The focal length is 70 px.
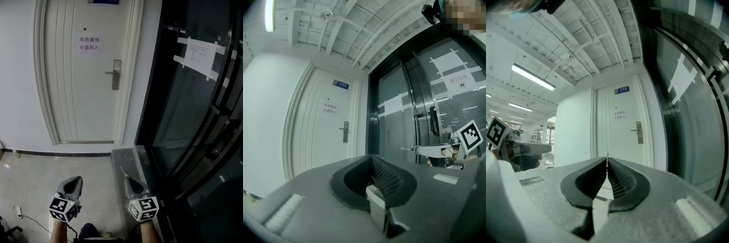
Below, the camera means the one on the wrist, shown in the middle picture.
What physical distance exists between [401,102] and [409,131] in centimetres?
38.7

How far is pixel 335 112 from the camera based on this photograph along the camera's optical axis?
1.046m

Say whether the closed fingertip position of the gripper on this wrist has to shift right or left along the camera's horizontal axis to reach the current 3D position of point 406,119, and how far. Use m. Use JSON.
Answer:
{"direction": "right", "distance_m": 0.466}

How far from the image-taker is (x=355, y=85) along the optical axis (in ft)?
4.227

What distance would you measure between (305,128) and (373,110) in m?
1.077

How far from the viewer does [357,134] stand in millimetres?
1120

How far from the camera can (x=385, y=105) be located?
41.86 inches

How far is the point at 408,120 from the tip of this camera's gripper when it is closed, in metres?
0.769

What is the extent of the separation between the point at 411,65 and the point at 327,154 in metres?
1.686

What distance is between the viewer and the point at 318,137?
88.0cm

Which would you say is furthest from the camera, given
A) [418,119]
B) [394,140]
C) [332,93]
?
[332,93]

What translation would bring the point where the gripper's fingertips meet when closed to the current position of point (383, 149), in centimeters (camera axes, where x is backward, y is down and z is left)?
(-83.9, 35.2, -24.0)

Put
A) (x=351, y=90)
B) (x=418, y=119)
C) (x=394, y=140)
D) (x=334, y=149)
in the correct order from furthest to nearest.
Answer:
(x=351, y=90), (x=334, y=149), (x=394, y=140), (x=418, y=119)

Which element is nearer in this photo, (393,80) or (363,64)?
(393,80)

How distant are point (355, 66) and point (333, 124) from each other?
4.372 ft

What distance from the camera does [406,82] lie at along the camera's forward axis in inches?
29.35

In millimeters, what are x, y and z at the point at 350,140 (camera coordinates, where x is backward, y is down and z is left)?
(-1076, 287, 216)

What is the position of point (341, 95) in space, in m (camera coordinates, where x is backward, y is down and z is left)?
(-1.127, -0.426, 0.386)

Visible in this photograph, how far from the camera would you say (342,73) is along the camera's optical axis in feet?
3.766

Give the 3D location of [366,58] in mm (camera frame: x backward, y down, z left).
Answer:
(-1265, -1390, -7)

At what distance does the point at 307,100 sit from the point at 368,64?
1.548 meters

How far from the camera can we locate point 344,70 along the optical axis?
118.7 cm

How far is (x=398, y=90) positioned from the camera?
0.879m

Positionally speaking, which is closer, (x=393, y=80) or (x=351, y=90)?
(x=393, y=80)

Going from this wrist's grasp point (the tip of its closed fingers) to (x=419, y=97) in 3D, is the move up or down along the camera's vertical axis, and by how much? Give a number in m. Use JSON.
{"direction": "up", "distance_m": 0.300}

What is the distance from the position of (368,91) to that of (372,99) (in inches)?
6.86
